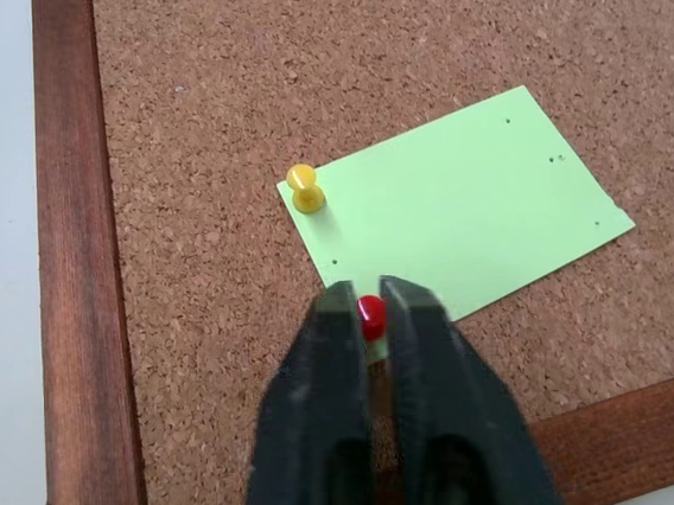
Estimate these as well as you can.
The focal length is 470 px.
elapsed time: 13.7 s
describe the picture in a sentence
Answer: A dark gripper reaches over a wood-framed cork board, with its fingers at a red pin on a green note that also has a yellow push pin at one corner.
Please tell me the depth of the yellow pin at (301, 184) as seen from the camera. I need it in cm.
Answer: About 10.6 centimeters.
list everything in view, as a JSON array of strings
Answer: ["cork board", "wooden frame", "green note", "yellow push pin", "red pin", "gripper fingers"]
What's the depth to the spot at (464, 14) (cm)?
Answer: About 14.6 centimeters.
Tell me: the green note at (455, 211) or the red pin at (369, 313), which is nearer the camera?
Answer: The red pin.
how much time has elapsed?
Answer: 13.7 s
Where along the depth axis is the spot at (135, 346), counting from the camera (cm)?
Answer: About 10.4 centimeters.
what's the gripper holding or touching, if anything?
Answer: The gripper's fingers are around the red pin.
